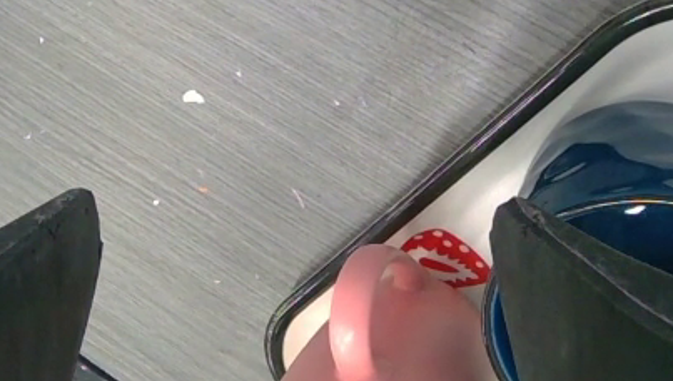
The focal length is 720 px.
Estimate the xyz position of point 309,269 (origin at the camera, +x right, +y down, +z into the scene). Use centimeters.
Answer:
(-1.3, 3.6, 34.2)

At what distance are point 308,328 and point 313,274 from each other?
0.024 meters

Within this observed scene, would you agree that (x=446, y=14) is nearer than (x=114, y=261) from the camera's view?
Yes

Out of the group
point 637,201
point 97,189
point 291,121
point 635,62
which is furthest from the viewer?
point 97,189

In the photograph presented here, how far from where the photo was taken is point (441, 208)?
297 mm

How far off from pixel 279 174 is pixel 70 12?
0.122 m

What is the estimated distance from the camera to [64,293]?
12.9cm

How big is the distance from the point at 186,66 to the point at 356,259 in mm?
130

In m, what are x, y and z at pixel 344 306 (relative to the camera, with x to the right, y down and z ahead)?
(0.002, 0.035, 0.229)

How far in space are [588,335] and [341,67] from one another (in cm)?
20.3

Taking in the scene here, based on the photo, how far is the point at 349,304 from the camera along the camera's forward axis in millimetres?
229

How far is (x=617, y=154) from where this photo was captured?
0.211 metres

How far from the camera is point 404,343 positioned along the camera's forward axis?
260mm

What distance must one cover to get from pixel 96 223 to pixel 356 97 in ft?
0.537

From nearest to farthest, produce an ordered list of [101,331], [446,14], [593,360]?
[593,360]
[446,14]
[101,331]

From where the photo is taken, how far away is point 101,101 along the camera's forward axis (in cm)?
33.9

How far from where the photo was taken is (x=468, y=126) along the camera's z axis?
285 millimetres

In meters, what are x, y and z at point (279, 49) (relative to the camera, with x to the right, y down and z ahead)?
(-0.024, -0.059, 0.296)

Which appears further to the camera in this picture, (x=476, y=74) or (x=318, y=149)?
(x=318, y=149)

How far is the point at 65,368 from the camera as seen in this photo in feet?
0.428

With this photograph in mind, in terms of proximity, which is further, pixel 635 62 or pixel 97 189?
pixel 97 189

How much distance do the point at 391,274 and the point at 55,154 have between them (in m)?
0.189

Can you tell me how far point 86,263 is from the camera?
0.459ft
